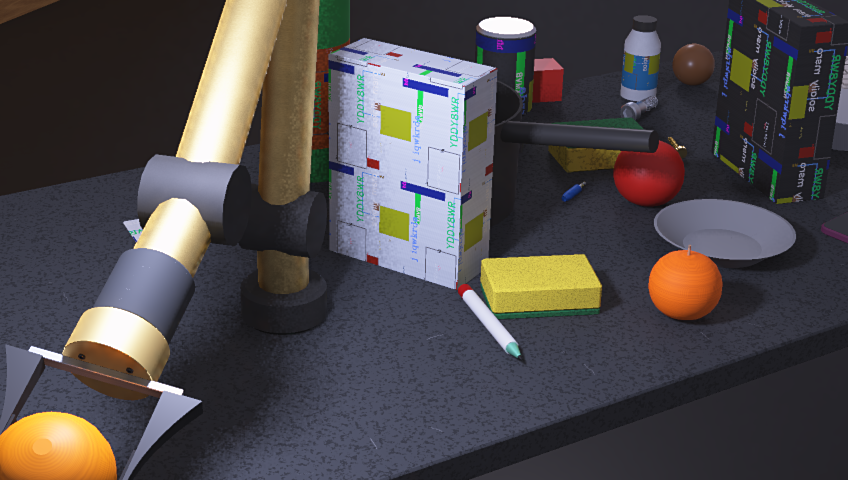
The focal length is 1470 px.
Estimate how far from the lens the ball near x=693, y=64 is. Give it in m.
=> 1.91m.
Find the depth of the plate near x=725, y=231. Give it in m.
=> 1.53m.
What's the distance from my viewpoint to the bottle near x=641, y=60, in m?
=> 1.86m.
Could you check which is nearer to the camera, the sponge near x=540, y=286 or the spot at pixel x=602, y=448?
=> The sponge near x=540, y=286.
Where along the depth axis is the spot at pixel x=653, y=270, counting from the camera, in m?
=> 1.36m.
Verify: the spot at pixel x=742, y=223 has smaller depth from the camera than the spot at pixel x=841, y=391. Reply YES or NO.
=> YES.
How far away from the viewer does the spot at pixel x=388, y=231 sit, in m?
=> 1.43m.
